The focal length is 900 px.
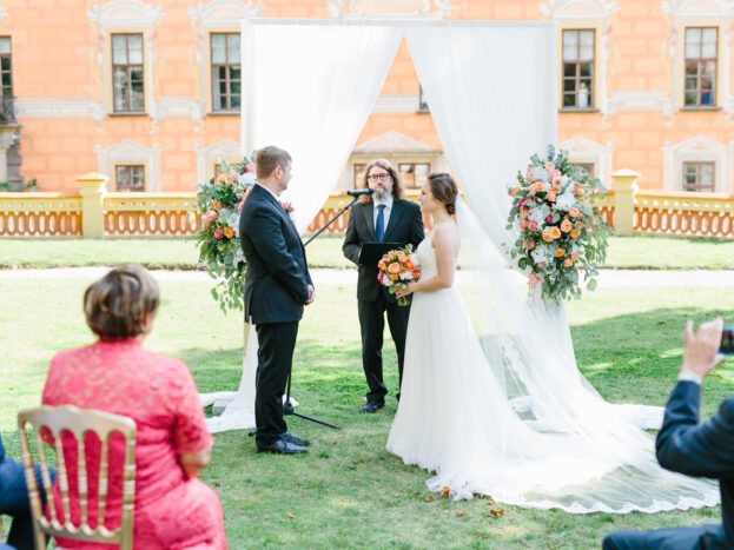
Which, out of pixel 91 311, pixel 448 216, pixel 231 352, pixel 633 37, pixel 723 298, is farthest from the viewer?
pixel 633 37

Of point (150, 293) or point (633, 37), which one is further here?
point (633, 37)

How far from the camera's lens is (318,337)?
1054cm

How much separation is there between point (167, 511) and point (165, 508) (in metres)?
0.01

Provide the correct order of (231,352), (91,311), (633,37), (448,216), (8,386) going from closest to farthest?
(91,311)
(448,216)
(8,386)
(231,352)
(633,37)

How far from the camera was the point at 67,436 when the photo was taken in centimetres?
311

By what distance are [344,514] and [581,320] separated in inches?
271

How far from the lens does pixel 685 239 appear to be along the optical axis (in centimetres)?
1861

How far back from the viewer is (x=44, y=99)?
23201mm

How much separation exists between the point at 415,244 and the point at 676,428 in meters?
4.72

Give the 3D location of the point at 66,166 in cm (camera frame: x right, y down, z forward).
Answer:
(-775, -280, 2331)

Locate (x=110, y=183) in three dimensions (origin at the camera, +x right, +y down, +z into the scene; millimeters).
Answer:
(-6647, -2378, 23361)

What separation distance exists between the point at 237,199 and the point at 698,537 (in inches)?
187

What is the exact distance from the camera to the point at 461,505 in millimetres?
5199

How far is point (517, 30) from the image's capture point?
7.46 metres

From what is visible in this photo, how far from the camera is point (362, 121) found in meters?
7.60

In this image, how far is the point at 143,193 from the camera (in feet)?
65.4

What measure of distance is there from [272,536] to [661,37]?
20.7 m

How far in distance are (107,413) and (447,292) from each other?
3630mm

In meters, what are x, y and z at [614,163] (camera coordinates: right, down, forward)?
(6.25, -2.83, 22.71)

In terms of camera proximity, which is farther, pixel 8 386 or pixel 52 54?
pixel 52 54

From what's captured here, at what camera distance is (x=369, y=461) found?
6.09m

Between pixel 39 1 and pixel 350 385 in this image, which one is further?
pixel 39 1
